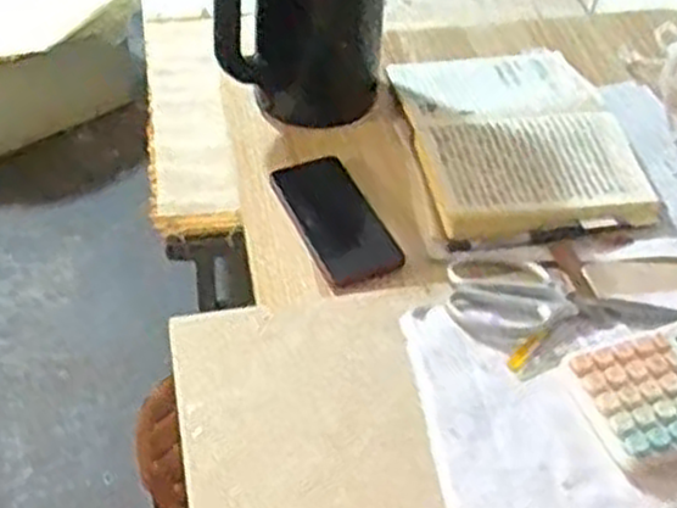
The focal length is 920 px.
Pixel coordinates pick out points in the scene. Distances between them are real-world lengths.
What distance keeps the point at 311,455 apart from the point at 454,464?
0.363 ft

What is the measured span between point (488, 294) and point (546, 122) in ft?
0.769

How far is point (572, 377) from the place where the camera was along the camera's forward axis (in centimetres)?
77.1

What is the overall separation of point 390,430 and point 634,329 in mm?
233

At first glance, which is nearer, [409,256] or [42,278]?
[409,256]

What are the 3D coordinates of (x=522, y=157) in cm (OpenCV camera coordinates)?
(18.3, -9.6, 94.1)

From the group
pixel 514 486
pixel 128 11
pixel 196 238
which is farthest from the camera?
pixel 128 11

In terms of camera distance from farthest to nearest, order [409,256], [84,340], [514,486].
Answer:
[84,340]
[409,256]
[514,486]

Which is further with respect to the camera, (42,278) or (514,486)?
(42,278)

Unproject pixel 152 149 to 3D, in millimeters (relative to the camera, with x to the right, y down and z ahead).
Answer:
(-295, -166, 1445)

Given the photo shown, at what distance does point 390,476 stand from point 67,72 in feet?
5.323

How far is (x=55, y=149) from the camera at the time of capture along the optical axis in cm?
216.5

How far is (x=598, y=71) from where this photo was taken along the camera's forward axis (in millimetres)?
1123

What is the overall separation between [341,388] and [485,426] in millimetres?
118

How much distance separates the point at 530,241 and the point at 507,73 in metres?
0.277

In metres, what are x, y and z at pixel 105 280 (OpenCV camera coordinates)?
(-0.465, 0.054, 1.812)

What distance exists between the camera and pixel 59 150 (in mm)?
2176

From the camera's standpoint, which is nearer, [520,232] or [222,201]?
[520,232]

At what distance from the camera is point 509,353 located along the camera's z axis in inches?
31.38

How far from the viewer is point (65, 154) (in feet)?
7.159

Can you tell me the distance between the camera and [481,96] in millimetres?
1067

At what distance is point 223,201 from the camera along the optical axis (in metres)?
1.356

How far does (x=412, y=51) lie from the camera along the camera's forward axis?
1.132m
